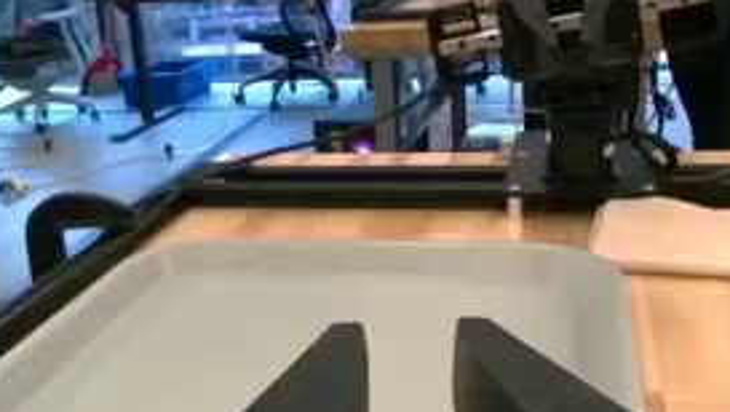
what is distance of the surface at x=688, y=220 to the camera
It's roughly 0.691 metres from the lens.
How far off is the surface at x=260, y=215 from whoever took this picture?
That's 0.784 metres.
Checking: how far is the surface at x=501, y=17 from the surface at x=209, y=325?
About 0.277 metres apart.
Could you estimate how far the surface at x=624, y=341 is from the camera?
It's roughly 0.476 metres from the lens.
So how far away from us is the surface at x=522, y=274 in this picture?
Roughly 0.607 metres from the viewpoint.
